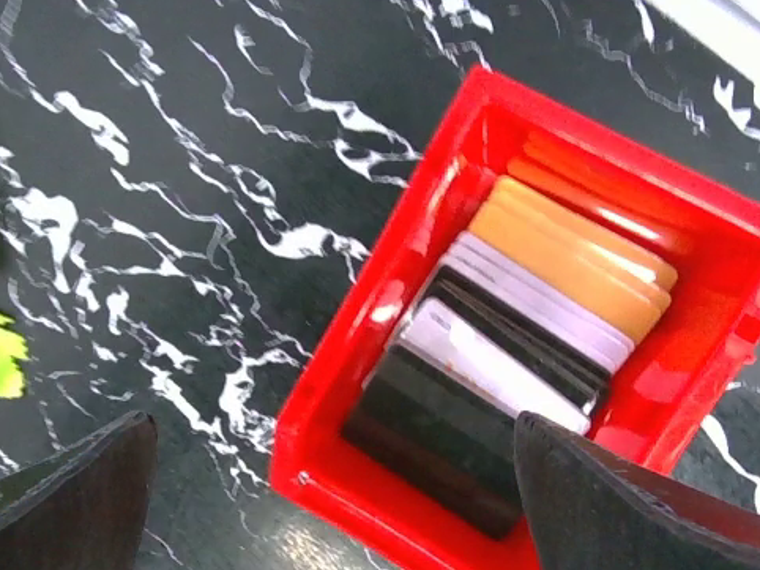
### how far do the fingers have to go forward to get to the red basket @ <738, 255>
Roughly 7.4 cm ahead of the tips.

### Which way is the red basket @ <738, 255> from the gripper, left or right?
That's right.

